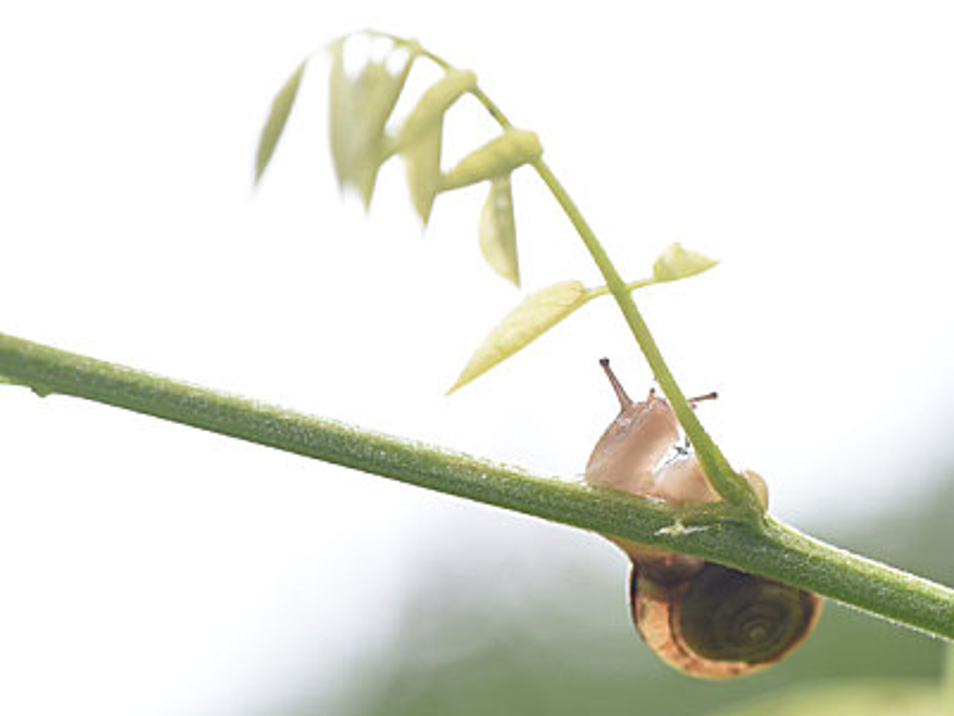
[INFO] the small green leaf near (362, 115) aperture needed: 0.5 cm
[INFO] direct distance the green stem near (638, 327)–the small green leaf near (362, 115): 3.3 cm
